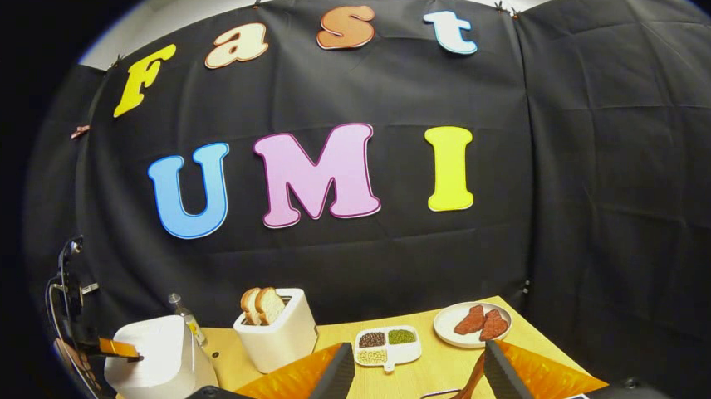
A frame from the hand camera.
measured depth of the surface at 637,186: 454 mm
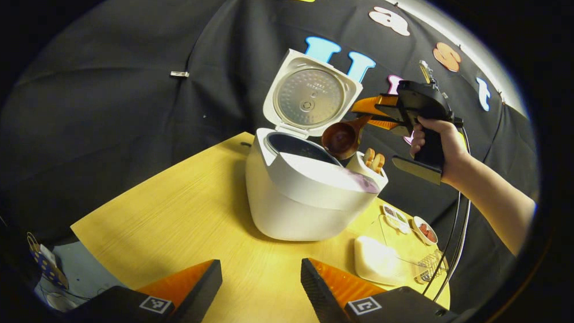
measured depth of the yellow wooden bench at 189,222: 295 mm
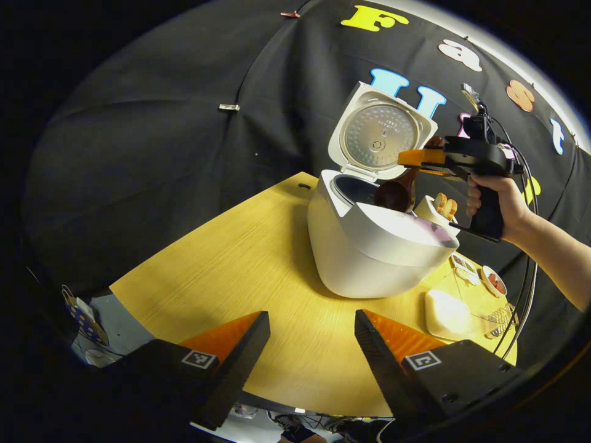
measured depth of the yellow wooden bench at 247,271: 333 mm
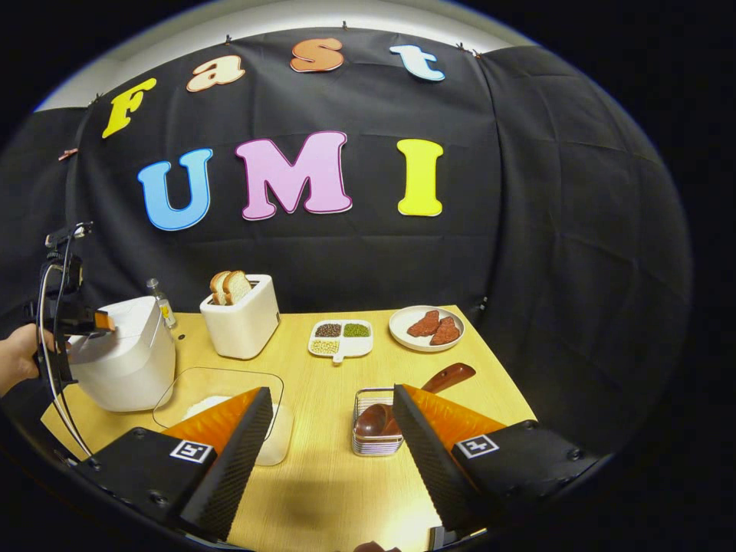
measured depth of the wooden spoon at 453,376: 229 mm
